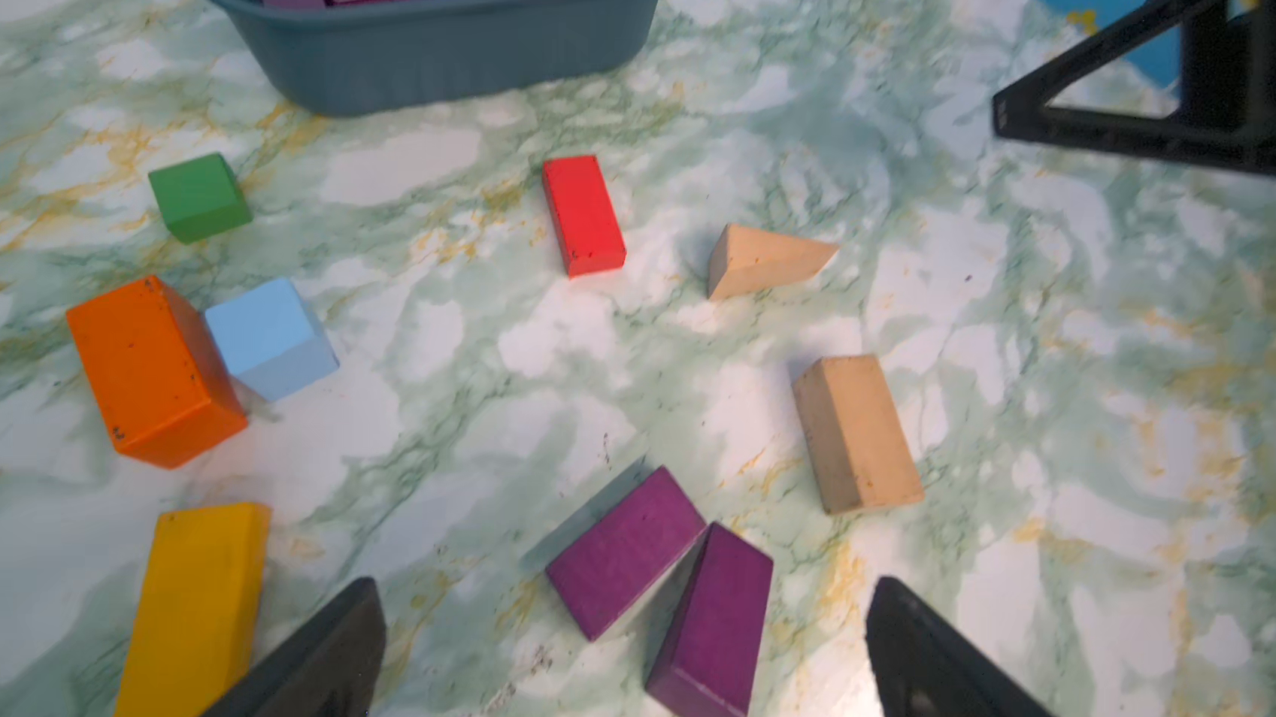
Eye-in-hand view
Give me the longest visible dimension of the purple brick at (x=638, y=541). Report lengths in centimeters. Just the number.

5.9

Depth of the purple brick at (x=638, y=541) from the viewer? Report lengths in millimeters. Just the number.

194

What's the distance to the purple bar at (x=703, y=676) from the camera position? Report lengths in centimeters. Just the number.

17.1

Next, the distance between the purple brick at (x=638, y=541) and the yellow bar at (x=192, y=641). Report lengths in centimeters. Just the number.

14.8

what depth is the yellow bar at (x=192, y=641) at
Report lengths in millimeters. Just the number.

159

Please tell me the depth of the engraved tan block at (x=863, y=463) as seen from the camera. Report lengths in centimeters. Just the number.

20.5

